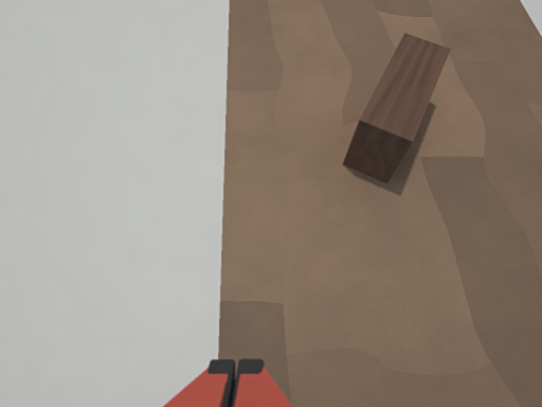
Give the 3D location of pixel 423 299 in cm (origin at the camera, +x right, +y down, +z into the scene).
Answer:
(6.6, 4.1, 16.1)

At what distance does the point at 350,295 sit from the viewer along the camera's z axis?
0.160m

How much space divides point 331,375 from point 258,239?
2.52 inches

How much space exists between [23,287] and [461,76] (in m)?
0.260

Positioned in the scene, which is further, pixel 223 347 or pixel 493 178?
pixel 493 178

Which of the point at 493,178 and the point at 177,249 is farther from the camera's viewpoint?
the point at 493,178

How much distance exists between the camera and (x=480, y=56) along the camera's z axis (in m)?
0.241

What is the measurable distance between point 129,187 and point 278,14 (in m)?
0.158

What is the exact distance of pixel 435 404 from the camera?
0.141 m

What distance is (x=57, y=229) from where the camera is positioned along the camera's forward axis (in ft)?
0.554

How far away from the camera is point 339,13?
25.6cm

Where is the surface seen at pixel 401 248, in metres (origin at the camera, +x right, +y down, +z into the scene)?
(0.061, 0.021, 0.172)

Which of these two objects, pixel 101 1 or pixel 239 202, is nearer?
pixel 239 202

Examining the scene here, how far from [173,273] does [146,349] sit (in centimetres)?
3.1

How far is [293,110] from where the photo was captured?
0.210 metres

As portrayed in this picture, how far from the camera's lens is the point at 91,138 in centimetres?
19.5

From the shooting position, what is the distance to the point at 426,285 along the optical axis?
164 millimetres

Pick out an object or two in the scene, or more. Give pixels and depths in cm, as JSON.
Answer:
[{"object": "block", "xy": [396, 108], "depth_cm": 16.8}]
